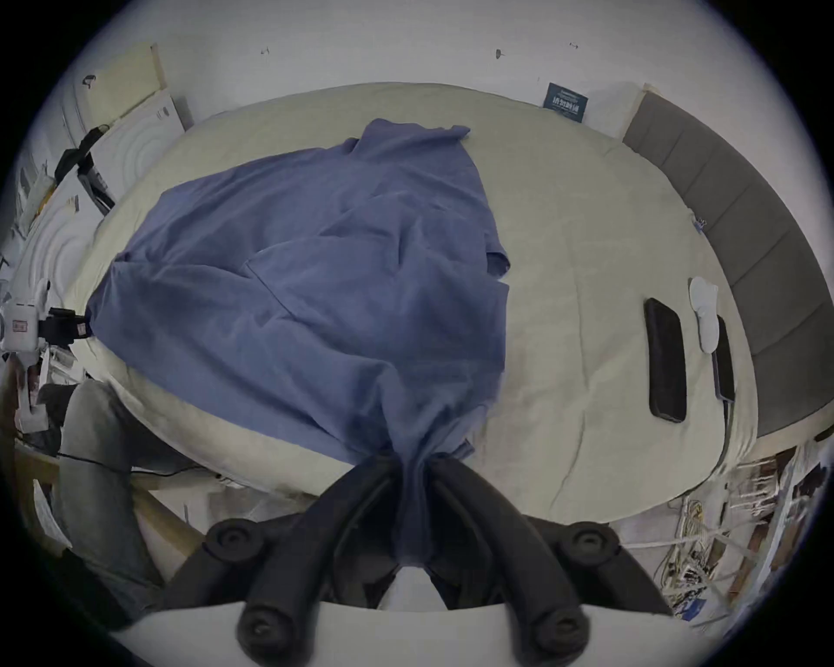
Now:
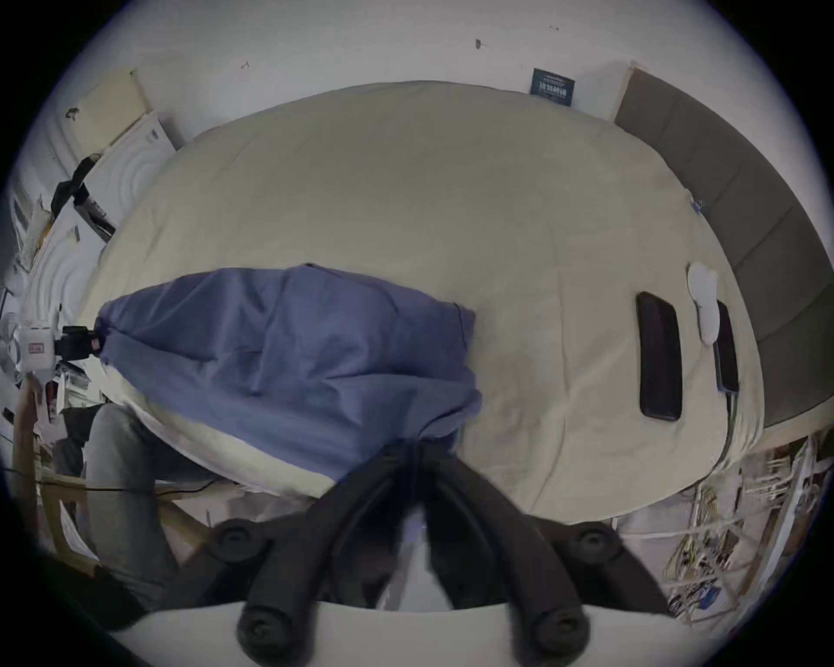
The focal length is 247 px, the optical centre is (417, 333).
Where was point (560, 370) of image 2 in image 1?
[579, 364]
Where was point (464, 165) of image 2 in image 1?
[484, 166]
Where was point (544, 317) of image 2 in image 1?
[563, 313]
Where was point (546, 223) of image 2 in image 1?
[562, 227]
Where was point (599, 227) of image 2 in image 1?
[610, 236]
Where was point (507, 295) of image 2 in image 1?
[529, 290]
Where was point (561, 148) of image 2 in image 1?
[574, 161]
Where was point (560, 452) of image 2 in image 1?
[579, 446]
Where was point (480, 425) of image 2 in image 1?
[504, 415]
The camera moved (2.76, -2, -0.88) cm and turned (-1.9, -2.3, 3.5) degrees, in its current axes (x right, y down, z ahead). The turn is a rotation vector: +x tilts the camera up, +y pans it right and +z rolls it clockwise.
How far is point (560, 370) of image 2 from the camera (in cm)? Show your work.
Match in image 1: (579, 364)
Lens distortion: too large to triangulate
Depth ~ 19.6 cm
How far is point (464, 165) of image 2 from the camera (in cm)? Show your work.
Match in image 1: (484, 166)
Lens distortion: too large to triangulate
Depth ~ 30.0 cm
